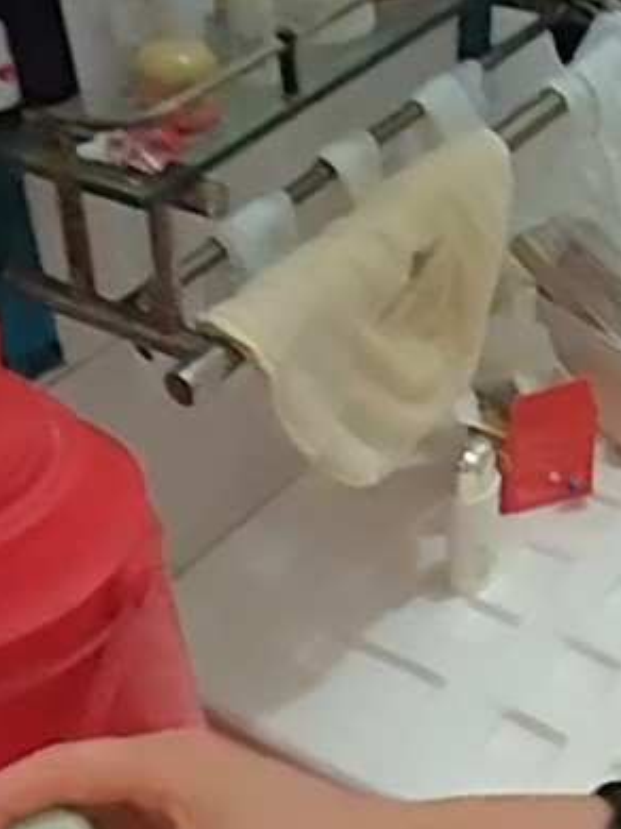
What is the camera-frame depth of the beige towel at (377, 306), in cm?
67.5
